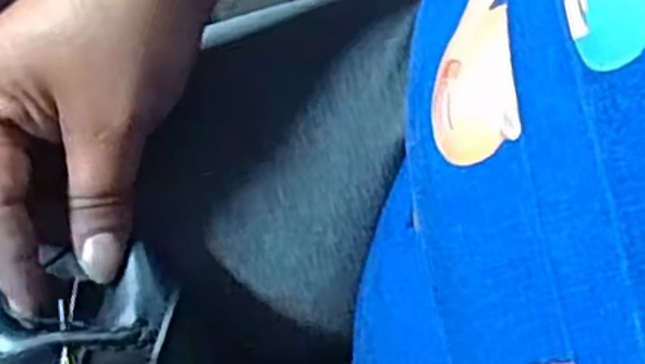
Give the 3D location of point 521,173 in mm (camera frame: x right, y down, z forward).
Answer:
(46, -2, 211)

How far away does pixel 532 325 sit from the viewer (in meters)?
0.21

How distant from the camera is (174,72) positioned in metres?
0.29

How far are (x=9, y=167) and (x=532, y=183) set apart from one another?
164 mm

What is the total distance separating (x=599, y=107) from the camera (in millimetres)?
175

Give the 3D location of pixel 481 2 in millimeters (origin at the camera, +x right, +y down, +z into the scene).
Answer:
(41, -47, 237)

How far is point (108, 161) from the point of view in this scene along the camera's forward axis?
0.939ft

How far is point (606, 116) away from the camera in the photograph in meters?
0.17

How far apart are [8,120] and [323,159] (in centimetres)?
11.3

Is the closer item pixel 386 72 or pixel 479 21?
pixel 479 21

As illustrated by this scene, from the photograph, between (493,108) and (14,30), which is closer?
(493,108)

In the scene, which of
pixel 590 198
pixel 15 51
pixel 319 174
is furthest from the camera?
pixel 319 174

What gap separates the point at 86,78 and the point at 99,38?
0.01 m

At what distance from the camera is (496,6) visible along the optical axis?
233mm

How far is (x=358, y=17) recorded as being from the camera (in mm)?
362

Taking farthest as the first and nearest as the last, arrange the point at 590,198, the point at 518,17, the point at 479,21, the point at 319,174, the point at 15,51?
the point at 319,174 > the point at 15,51 > the point at 479,21 > the point at 518,17 > the point at 590,198

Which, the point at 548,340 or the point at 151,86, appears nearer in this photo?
the point at 548,340

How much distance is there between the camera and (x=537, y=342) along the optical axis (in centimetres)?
20.6

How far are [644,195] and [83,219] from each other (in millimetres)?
189

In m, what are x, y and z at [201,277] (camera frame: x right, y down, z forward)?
(-0.046, 0.036, 0.331)

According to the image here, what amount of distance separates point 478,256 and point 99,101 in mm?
132

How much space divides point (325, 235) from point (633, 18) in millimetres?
182

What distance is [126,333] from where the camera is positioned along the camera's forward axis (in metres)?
0.28
